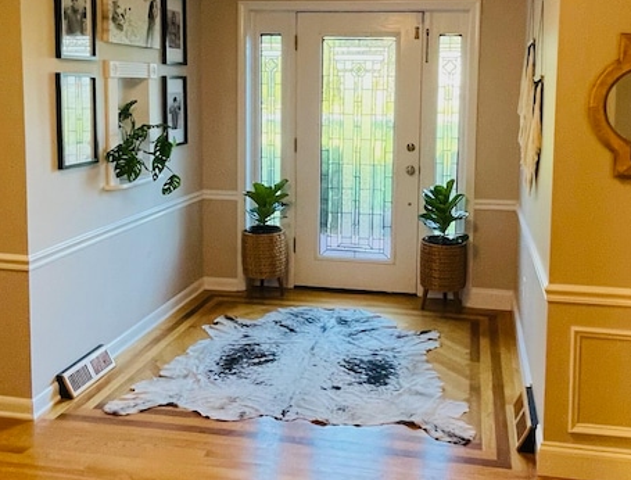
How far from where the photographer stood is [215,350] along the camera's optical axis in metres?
4.67

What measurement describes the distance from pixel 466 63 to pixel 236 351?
244cm

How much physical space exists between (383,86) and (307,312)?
1.61m

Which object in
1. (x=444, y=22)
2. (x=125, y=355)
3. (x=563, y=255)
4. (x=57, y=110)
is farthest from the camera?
(x=444, y=22)

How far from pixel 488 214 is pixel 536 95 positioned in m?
1.75

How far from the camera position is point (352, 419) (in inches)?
146

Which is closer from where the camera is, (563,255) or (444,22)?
(563,255)

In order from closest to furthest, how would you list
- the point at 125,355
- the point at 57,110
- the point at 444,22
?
the point at 57,110 → the point at 125,355 → the point at 444,22

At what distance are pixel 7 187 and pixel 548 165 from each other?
2.24 m

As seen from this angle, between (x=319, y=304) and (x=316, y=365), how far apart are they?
1289 millimetres

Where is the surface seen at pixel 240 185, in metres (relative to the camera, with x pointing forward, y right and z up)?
(5.87, -0.52, 0.38)

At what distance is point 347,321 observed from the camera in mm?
5221

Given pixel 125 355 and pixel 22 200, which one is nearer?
pixel 22 200

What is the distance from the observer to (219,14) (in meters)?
5.72

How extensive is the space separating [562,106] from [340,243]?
3.08 m

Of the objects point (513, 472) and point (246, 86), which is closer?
point (513, 472)

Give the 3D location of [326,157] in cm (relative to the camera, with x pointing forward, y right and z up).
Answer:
(586, 8, 57)

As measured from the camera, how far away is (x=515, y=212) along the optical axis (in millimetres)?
5493

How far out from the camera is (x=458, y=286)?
5457 mm

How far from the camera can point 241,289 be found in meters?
5.98

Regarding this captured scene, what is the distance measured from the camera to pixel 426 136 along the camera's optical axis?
5.67 m

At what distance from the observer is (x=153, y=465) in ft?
10.8

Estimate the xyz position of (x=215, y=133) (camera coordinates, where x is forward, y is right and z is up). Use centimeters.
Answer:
(586, -69, 73)
